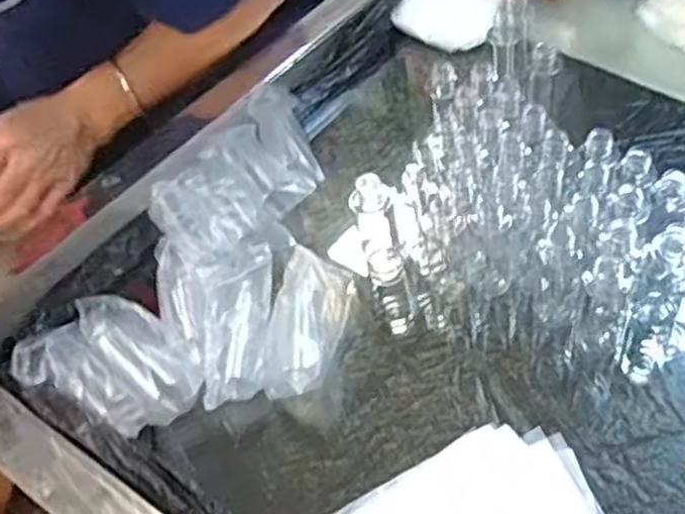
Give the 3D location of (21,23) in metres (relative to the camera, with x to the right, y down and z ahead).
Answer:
(-0.256, -0.190, 0.673)

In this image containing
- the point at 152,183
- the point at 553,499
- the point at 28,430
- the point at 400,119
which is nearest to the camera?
the point at 553,499

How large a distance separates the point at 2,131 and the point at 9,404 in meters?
0.25

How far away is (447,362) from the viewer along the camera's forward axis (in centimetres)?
54.5

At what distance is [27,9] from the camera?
0.66 meters

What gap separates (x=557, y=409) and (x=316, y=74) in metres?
0.41

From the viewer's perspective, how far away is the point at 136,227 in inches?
25.40

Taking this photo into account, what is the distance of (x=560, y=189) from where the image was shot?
0.54 metres

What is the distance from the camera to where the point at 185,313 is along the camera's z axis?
56.1 centimetres

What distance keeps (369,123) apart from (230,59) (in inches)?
5.48

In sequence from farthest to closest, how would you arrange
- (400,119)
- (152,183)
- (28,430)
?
(400,119), (152,183), (28,430)

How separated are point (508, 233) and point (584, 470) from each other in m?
0.19

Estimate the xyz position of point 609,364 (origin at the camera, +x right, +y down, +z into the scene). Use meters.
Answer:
(0.195, 0.078, 0.500)

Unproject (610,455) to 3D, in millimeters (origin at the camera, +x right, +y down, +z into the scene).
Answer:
(182, 135, 462)

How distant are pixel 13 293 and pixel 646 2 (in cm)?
64.1

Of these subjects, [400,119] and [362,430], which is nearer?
[362,430]

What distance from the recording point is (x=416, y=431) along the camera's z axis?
0.52 m

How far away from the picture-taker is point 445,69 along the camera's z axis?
2.005 feet

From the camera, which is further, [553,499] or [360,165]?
[360,165]

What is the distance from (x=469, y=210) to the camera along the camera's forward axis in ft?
1.85

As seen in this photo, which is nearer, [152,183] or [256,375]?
[256,375]

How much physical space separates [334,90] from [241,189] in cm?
17.4

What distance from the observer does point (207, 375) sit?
1.736 feet
